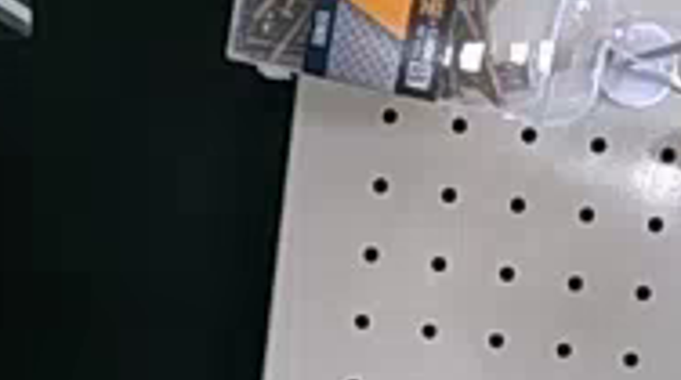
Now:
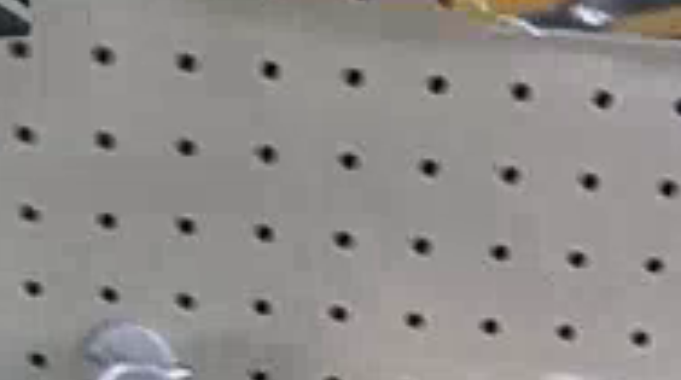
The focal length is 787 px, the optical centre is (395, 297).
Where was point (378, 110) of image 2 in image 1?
out of view
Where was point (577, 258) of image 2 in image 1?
out of view
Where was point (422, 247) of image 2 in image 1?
out of view
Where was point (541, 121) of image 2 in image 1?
out of view
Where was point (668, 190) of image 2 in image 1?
out of view
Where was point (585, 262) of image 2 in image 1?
out of view
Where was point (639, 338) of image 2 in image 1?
out of view
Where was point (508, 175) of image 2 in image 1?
out of view
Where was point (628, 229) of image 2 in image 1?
out of view
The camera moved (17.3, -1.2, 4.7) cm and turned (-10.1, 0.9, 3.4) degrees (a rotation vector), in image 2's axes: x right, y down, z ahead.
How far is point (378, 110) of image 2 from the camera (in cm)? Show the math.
In image 1: out of view, so can't triangulate
Depth by eye ≈ 27.7 cm
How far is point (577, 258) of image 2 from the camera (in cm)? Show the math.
In image 1: out of view, so can't triangulate
Depth by eye ≈ 29.7 cm
